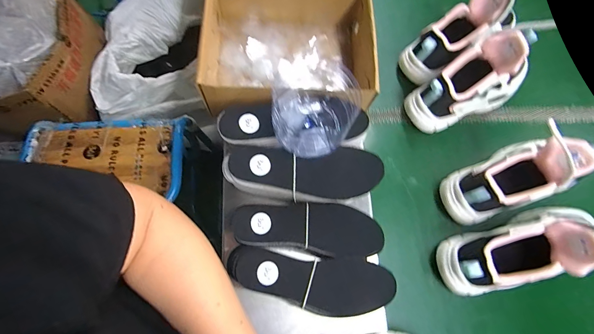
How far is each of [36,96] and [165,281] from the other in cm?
90.1

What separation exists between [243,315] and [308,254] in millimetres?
175

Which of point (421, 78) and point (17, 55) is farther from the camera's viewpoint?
point (17, 55)

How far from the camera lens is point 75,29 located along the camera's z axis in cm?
93.3

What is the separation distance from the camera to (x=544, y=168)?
46.7 cm

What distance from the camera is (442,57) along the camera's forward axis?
557mm

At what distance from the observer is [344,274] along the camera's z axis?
41.6 centimetres

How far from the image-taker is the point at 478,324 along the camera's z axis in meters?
0.481

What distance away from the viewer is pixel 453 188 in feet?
1.682

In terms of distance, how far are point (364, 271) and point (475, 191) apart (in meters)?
0.208

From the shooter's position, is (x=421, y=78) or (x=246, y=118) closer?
(x=246, y=118)

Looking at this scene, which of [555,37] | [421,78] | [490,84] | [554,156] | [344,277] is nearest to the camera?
[344,277]

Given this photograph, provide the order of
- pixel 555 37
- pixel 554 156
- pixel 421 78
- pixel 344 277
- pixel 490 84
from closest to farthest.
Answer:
1. pixel 344 277
2. pixel 554 156
3. pixel 490 84
4. pixel 421 78
5. pixel 555 37

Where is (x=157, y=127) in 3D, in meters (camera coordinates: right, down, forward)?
(-0.308, -0.087, 0.676)

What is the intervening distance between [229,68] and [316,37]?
0.573 feet

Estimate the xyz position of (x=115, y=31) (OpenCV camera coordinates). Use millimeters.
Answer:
(-618, -459, 1041)

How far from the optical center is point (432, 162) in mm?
557

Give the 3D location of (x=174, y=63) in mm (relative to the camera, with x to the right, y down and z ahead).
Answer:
(-442, -373, 1100)

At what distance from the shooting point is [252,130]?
1.415 ft

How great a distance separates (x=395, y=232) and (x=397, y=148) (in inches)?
6.43

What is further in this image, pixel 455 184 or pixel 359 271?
pixel 455 184

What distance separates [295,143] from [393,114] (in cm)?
26.6

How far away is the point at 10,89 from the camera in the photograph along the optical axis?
81.9 cm
